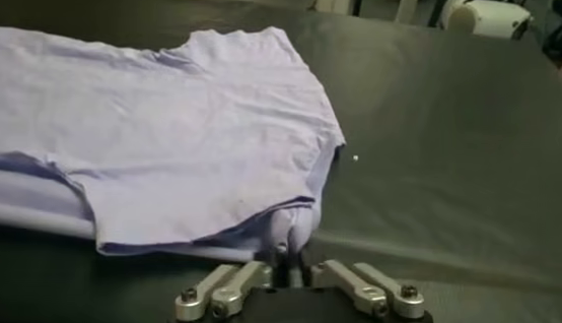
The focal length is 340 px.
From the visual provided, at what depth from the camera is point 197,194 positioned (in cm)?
27.0

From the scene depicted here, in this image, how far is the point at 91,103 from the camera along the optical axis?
353mm

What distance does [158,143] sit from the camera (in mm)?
301

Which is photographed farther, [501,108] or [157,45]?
[157,45]

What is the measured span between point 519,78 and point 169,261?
0.534 metres

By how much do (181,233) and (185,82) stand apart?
0.210m

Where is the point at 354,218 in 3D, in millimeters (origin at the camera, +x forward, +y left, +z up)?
(291, -64, -50)

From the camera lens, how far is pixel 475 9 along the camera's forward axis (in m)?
2.351

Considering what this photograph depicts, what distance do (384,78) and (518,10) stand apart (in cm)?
256.1

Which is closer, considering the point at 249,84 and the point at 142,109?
the point at 142,109

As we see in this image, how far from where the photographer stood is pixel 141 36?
50.9 centimetres

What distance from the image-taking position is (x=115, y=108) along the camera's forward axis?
0.346 meters

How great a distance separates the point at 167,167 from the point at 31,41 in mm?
339

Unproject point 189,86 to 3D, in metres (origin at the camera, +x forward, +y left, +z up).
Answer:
(0.389, 0.106, 0.086)

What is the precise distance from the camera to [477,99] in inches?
17.73

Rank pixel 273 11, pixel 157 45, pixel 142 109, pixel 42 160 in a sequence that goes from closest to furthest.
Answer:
pixel 42 160, pixel 142 109, pixel 157 45, pixel 273 11

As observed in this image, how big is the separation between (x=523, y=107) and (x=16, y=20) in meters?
0.743

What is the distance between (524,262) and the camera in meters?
0.272

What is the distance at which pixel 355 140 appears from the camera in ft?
1.210

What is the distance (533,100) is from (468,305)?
0.349 meters

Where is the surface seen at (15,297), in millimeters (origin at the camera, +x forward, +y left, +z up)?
(218, 180, -92)

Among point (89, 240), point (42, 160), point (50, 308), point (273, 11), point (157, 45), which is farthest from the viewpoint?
point (273, 11)
